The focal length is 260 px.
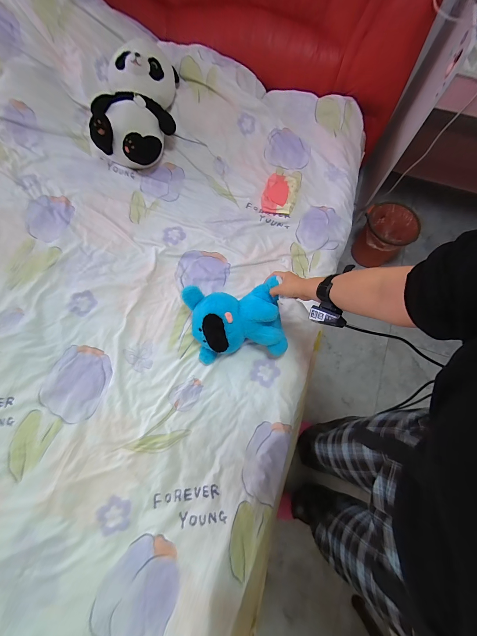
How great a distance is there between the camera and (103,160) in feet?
3.296

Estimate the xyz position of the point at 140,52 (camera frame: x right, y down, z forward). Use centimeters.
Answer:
(-33.2, -89.8, 89.0)

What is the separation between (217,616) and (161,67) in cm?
159.7

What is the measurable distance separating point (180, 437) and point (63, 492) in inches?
11.72

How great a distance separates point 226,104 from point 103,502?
4.544 feet

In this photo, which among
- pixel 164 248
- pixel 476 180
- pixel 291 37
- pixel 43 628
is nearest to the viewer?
pixel 43 628

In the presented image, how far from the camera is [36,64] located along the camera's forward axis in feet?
3.240

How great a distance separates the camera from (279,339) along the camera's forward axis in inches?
27.39

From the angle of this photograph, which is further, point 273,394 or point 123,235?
point 123,235

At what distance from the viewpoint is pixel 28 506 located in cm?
63.2

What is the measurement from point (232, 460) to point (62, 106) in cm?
142.4

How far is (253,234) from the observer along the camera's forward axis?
91.7 centimetres

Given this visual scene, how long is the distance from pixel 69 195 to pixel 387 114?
1645 mm

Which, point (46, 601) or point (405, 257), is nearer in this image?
point (46, 601)

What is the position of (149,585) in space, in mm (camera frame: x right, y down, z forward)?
(-199, 593, 585)

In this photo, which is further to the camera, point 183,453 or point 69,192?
point 69,192

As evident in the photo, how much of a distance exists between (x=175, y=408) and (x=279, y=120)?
3.784ft

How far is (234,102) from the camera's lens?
1040mm

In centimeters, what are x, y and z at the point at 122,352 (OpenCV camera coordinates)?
(-34.0, 10.0, 77.6)

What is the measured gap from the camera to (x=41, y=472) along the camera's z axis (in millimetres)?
661

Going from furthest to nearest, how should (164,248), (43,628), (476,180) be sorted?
1. (476,180)
2. (164,248)
3. (43,628)

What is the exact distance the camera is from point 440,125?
42.48 inches

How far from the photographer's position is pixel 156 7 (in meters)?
1.111
